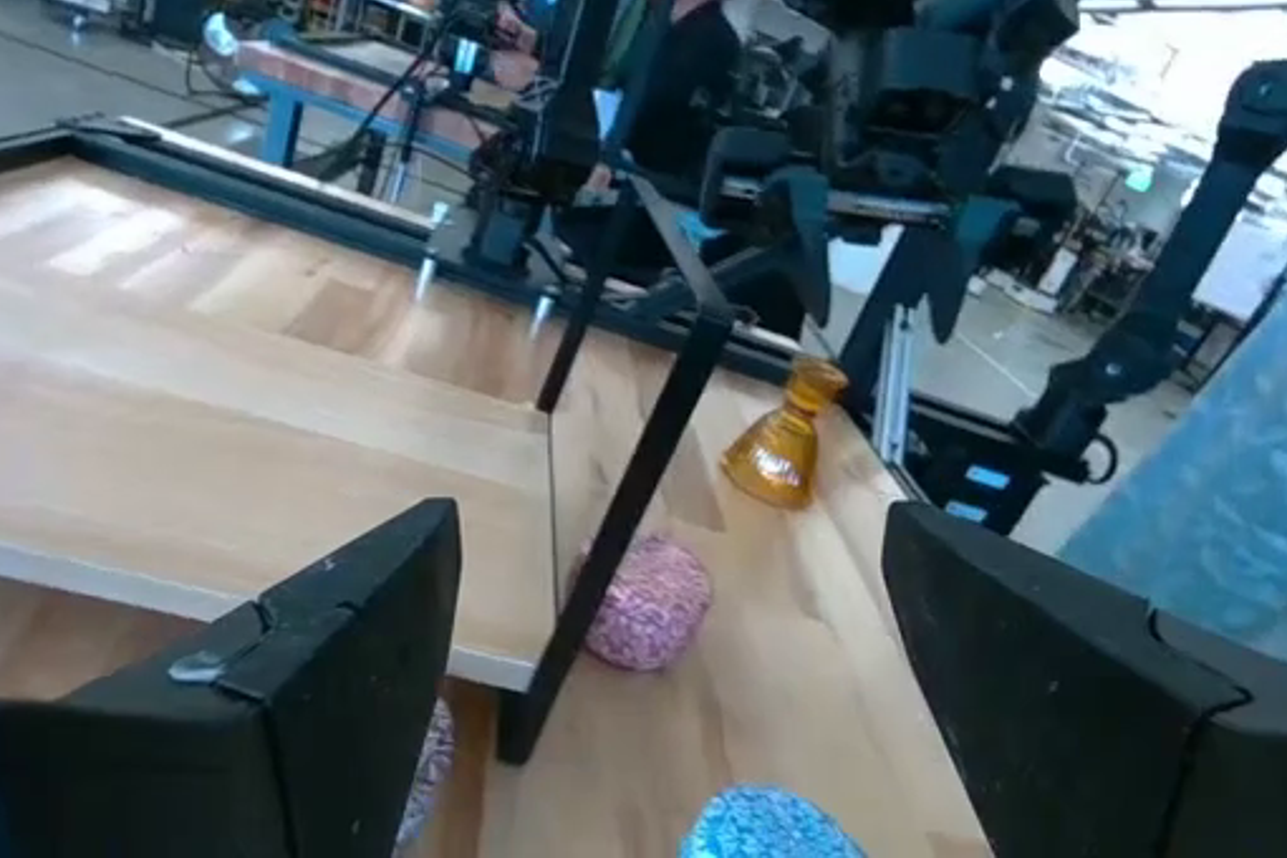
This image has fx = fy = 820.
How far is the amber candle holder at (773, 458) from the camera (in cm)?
56.7
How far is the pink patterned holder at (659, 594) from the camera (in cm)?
36.7
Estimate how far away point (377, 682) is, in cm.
7.8
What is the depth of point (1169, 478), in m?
1.90
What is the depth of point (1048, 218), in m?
0.44
